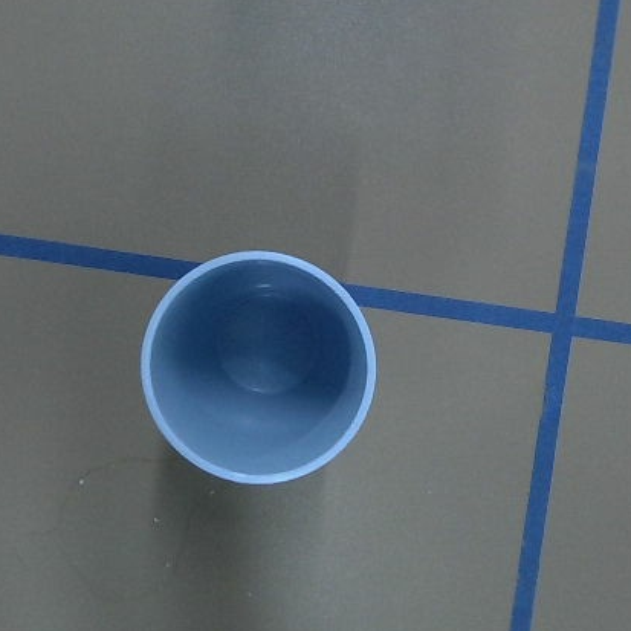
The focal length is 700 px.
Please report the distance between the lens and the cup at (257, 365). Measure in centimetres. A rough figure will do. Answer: 34 cm
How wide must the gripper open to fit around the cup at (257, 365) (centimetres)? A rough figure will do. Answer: 8 cm
